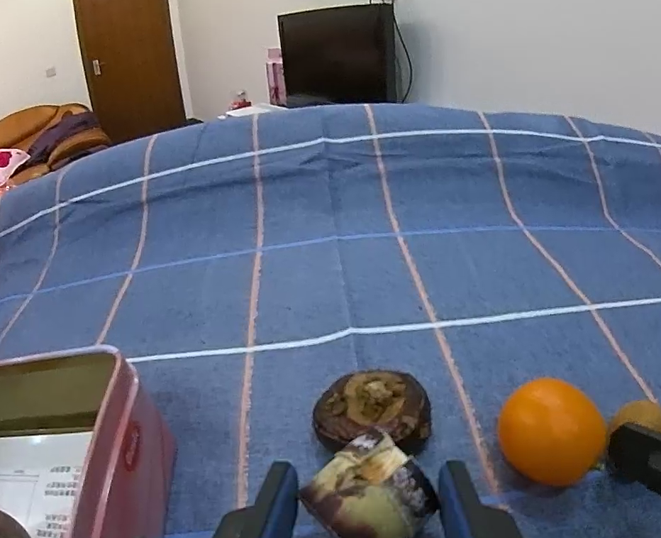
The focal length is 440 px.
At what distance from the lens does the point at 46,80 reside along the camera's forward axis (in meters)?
3.02

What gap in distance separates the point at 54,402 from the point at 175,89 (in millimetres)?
4363

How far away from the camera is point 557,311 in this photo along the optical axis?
202mm

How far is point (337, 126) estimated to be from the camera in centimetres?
32.1

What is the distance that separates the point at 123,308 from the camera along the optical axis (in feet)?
0.78

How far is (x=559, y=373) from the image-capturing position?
168 millimetres

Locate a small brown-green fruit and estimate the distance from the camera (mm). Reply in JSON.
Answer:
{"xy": [639, 417], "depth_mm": 120}

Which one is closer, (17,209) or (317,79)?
(17,209)

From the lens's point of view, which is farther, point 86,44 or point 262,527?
point 86,44

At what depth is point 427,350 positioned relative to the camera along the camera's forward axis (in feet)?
0.61

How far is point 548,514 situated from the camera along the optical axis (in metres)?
0.12

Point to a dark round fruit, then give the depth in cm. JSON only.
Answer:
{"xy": [373, 410], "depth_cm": 13.8}

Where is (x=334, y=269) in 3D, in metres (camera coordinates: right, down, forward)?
(0.002, 0.000, 0.247)

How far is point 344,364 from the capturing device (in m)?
0.18

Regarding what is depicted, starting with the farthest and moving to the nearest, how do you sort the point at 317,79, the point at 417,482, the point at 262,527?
the point at 317,79, the point at 417,482, the point at 262,527

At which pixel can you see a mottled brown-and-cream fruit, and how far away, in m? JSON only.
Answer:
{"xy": [371, 509], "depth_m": 0.095}

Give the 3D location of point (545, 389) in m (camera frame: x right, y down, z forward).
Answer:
(0.071, 0.038, 0.127)

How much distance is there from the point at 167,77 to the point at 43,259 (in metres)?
4.14

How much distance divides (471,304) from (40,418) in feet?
0.72

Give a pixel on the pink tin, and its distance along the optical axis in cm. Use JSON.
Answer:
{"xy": [125, 446], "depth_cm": 11.6}

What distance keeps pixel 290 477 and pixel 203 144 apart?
0.925 ft
